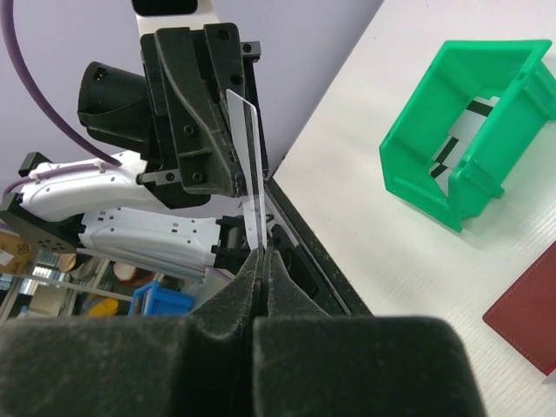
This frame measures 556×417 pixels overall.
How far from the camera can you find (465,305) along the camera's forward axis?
344 millimetres

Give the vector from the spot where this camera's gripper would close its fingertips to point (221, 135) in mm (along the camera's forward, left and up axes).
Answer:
(25, 24, 58)

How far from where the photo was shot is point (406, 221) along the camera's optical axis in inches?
17.31

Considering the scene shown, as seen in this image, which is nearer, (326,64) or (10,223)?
(10,223)

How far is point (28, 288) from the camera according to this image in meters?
2.28

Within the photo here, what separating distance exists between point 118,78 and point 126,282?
238.0 cm

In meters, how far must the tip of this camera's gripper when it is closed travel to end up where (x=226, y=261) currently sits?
0.39

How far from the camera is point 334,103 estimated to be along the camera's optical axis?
2.227 ft

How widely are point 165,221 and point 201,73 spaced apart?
0.34 meters

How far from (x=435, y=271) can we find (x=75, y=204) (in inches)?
16.96

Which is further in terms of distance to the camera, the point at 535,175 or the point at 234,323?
the point at 535,175

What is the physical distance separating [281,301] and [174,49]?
0.18 meters

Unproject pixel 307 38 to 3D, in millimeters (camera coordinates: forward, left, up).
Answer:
(720, -59, 364)

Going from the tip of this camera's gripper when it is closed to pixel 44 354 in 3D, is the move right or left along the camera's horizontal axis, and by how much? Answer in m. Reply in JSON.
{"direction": "left", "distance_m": 0.016}

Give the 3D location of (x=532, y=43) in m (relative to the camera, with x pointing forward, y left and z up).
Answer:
(0.296, -0.221, 0.146)

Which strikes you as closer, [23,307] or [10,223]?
[10,223]

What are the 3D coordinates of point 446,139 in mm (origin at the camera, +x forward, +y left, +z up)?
(427, -209, 89)

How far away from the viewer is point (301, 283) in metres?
0.55

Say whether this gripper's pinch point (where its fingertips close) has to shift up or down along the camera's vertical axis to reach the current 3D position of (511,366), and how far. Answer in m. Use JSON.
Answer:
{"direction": "down", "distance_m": 0.117}

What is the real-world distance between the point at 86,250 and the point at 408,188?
451 mm

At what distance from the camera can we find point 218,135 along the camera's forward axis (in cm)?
17.4

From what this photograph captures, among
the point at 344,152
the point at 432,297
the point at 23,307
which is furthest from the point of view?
the point at 23,307

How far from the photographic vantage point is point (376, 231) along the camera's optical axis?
1.557ft

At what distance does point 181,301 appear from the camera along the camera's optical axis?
0.86 m

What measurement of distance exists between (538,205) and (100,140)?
1.370ft

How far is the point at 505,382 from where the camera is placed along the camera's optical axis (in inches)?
11.62

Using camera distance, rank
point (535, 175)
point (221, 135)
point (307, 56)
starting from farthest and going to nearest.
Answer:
point (307, 56)
point (535, 175)
point (221, 135)
